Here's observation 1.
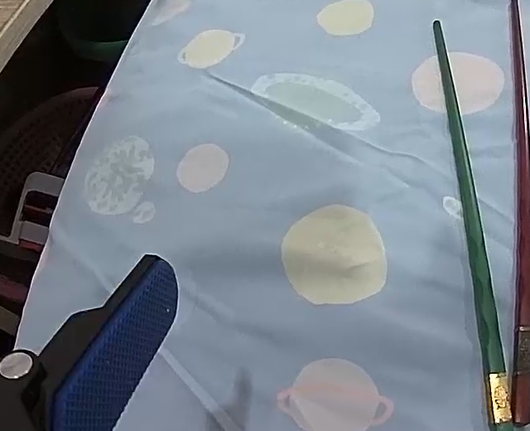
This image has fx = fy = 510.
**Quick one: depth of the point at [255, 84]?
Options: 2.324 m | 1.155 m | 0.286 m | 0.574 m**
0.286 m

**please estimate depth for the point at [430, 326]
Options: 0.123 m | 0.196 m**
0.196 m

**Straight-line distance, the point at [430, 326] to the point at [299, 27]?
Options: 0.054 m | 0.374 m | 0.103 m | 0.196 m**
0.196 m

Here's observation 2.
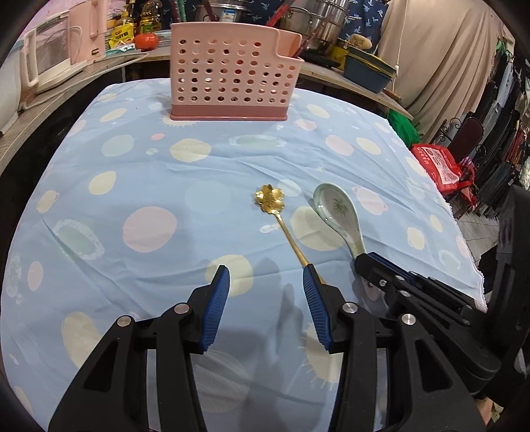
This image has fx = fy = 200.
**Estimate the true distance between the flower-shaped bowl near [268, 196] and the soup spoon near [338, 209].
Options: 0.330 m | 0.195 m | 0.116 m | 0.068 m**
0.068 m

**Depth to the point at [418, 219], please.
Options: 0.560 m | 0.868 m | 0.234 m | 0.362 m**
0.234 m

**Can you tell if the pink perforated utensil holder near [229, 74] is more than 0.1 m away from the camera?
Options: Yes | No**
Yes

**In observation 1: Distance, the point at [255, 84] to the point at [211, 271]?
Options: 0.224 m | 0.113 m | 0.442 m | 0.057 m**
0.113 m

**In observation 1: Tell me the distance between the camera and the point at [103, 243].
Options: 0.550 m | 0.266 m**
0.266 m

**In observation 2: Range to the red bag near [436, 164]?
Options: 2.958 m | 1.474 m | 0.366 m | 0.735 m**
0.735 m

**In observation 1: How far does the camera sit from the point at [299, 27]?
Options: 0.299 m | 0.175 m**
0.299 m

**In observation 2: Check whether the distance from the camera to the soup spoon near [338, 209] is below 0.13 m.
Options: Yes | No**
No

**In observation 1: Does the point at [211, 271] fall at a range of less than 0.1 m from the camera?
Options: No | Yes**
No

